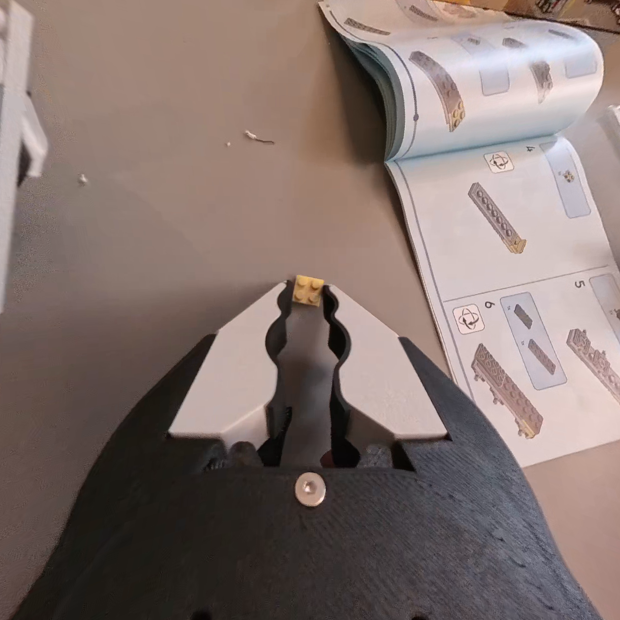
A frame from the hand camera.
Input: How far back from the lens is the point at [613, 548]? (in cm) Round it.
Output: 14 cm
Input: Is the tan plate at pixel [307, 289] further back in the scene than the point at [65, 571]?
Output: yes
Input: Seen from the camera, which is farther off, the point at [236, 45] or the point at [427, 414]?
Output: the point at [236, 45]
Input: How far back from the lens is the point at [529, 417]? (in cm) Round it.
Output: 15 cm
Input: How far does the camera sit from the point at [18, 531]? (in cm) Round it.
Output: 12 cm
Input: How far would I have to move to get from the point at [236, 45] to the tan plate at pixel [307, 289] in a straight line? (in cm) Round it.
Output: 19 cm
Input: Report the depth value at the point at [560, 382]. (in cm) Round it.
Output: 15 cm
